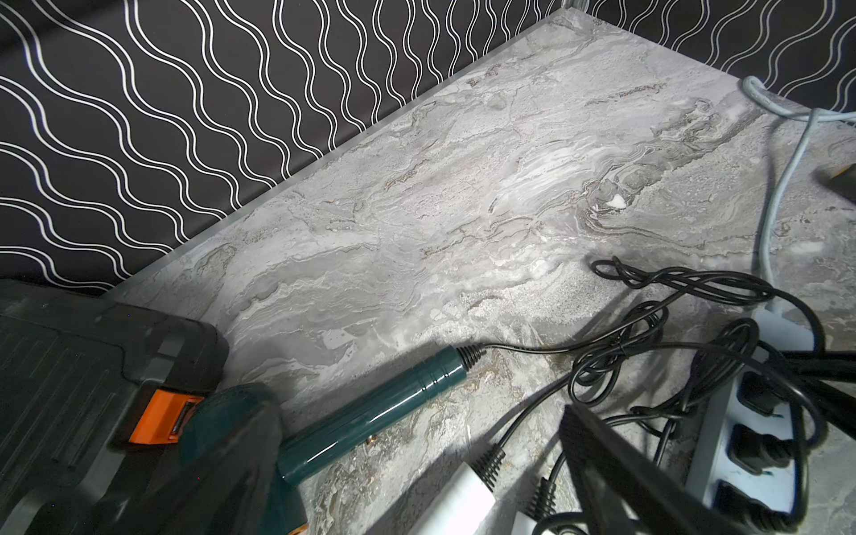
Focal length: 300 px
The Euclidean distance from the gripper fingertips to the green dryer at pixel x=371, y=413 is 17.6 centimeters.
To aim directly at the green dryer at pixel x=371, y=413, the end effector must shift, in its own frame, down.
